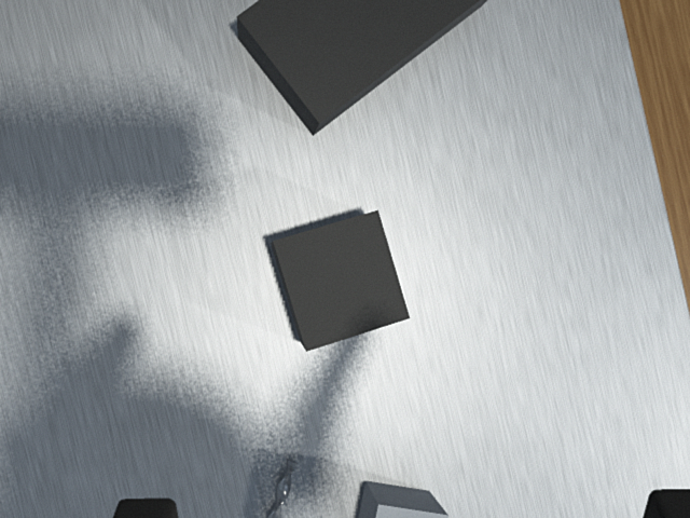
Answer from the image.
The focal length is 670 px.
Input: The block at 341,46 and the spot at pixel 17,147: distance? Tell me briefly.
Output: Around 5.8 inches.
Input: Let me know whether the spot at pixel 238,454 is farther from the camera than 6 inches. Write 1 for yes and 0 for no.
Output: 1
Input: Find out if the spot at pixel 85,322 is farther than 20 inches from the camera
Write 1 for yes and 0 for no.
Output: 0
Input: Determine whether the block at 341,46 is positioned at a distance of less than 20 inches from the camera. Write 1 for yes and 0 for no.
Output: 1
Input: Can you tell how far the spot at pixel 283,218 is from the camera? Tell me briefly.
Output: Close to 12.2 inches.
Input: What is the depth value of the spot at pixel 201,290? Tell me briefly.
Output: 12.0 inches.
